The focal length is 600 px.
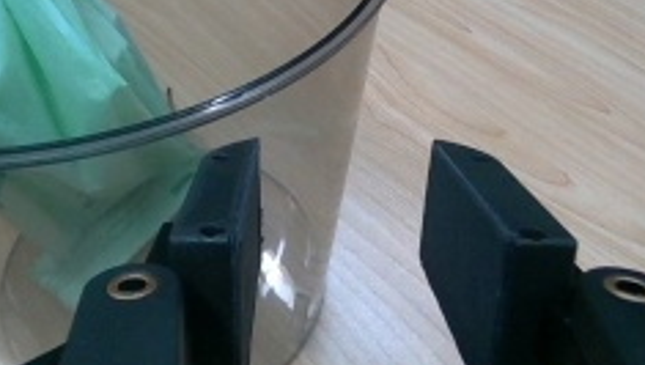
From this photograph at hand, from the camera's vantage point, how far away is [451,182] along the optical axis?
95 mm

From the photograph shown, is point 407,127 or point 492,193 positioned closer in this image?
point 492,193

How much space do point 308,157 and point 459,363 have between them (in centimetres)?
14.2

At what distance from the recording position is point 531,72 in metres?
0.36

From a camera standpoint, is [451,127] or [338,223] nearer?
[338,223]

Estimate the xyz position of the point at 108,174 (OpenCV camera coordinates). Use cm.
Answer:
(-3.9, -0.2, 10.8)

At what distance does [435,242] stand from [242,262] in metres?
0.04

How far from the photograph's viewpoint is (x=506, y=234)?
76 millimetres

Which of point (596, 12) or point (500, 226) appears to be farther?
point (596, 12)

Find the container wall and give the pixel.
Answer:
[308, 111]

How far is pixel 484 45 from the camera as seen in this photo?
37.8 cm

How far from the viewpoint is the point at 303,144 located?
5.03 inches

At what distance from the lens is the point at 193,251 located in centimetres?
7.1

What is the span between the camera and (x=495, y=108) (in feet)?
1.11

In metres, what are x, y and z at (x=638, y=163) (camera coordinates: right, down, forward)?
(0.162, -0.010, 0.316)

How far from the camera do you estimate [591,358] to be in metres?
0.07

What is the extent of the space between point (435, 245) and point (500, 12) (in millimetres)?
340

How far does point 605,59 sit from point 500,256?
1.129 ft
